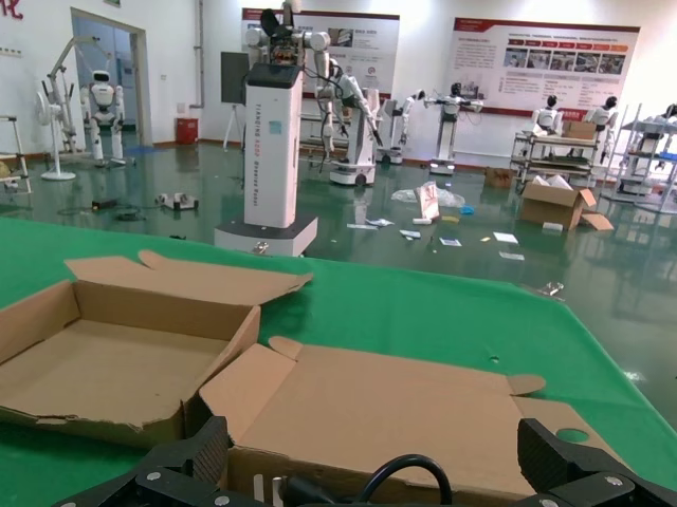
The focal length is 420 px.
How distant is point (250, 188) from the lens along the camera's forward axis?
2.60 meters

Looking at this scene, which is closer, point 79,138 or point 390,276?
point 390,276

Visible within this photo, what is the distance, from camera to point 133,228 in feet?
10.96

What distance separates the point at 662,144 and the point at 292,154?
18.260 ft

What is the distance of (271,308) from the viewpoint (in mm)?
594

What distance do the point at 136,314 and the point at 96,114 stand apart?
601.0 centimetres

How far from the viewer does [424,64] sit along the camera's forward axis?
249.77 inches

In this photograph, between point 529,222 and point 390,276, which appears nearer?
point 390,276

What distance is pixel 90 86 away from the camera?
207.37 inches

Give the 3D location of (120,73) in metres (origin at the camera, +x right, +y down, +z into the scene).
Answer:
(-3.172, -2.629, 5.894)

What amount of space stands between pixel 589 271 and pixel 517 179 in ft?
10.06

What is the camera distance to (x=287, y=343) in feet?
1.63

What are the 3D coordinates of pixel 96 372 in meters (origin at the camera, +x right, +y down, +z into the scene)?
(-0.255, 0.122, 0.429)

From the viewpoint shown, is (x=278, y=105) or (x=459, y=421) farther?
(x=278, y=105)

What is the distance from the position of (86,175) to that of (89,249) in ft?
16.36

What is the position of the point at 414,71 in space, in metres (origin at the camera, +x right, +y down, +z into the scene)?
(1.136, -2.868, 6.397)

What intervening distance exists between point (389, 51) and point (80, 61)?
14.299ft

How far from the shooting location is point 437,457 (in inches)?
12.20

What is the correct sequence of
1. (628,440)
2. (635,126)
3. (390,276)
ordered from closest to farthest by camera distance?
(628,440) → (390,276) → (635,126)

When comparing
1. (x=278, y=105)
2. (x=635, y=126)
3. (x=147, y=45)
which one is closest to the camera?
(x=278, y=105)

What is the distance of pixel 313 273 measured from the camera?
2.414 feet

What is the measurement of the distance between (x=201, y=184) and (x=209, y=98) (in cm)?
268.6

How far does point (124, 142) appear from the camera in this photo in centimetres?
626.8
